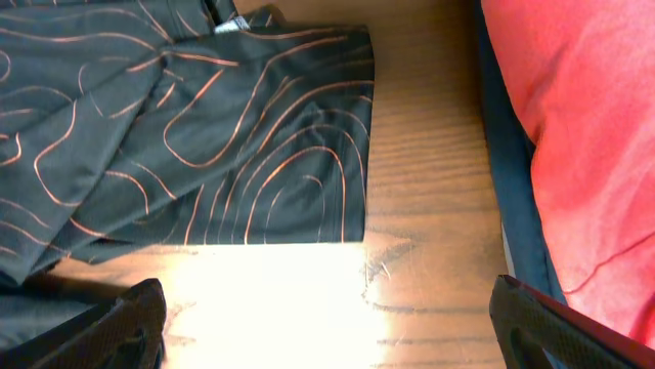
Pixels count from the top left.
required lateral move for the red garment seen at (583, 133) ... right
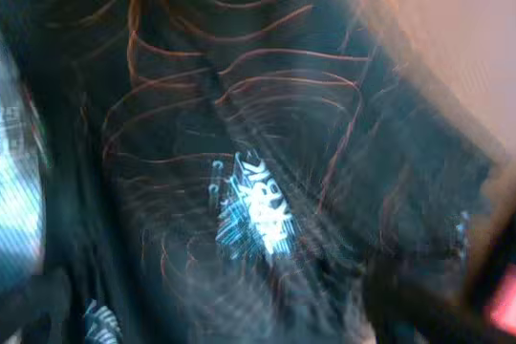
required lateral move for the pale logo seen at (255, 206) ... right
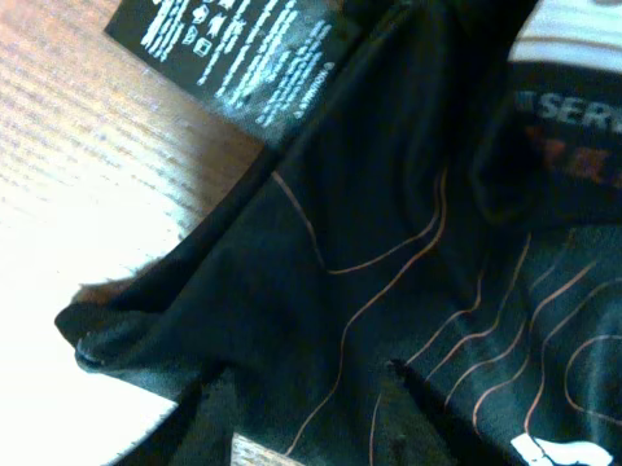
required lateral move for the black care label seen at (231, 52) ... left
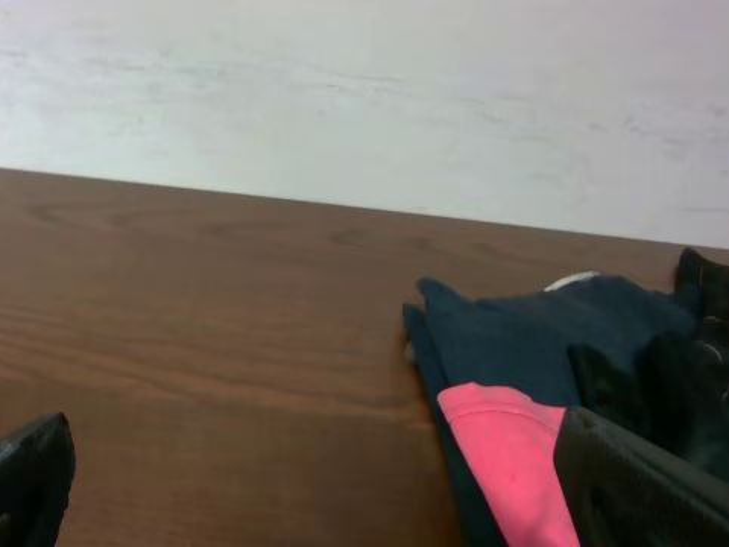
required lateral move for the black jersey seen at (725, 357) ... right
